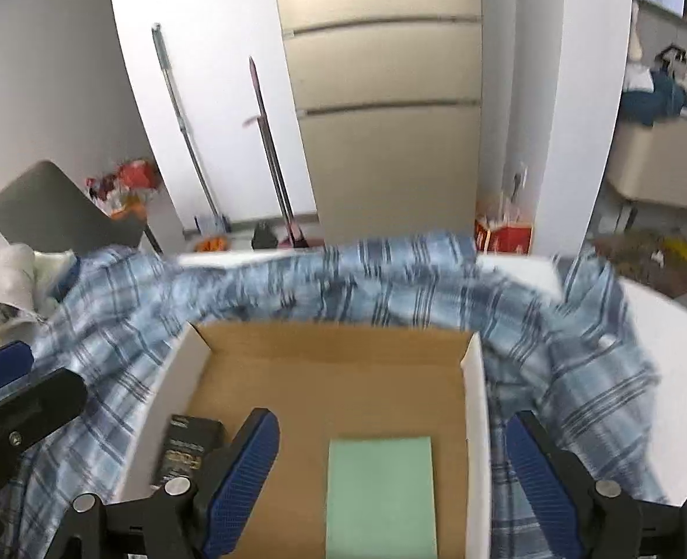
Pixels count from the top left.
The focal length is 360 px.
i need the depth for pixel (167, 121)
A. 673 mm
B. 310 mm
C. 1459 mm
C. 1459 mm
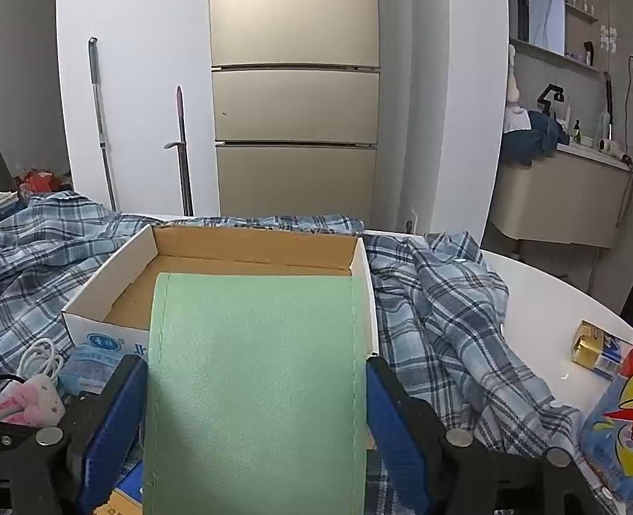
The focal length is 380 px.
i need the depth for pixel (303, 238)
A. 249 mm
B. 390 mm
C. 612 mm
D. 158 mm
B. 390 mm
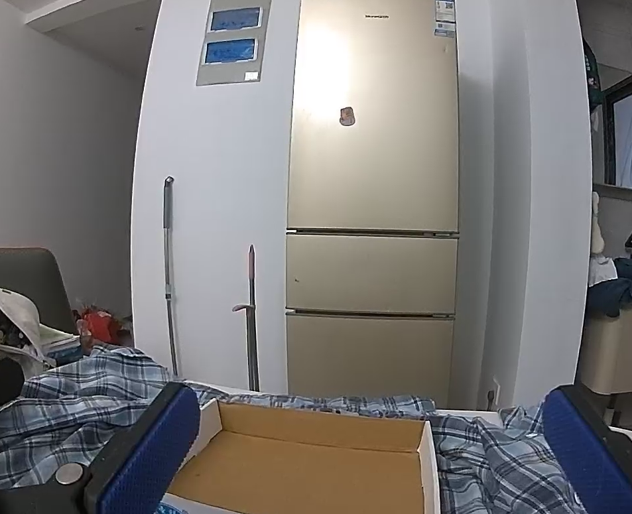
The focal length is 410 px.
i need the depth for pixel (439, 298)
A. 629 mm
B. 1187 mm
B. 1187 mm
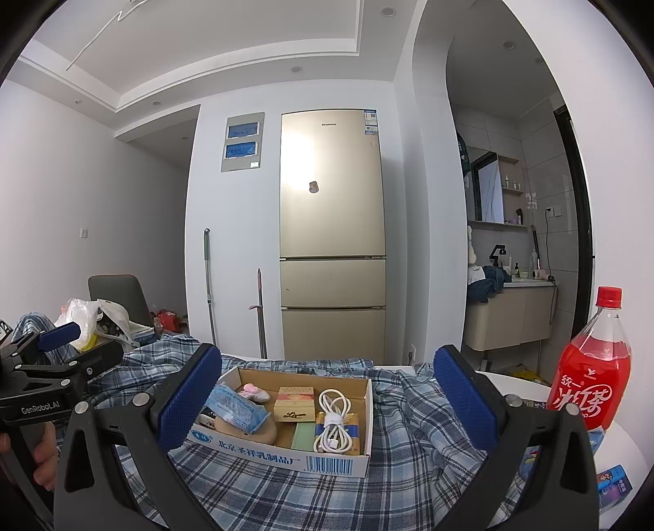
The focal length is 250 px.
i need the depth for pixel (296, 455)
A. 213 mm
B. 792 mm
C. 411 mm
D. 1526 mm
A. 213 mm
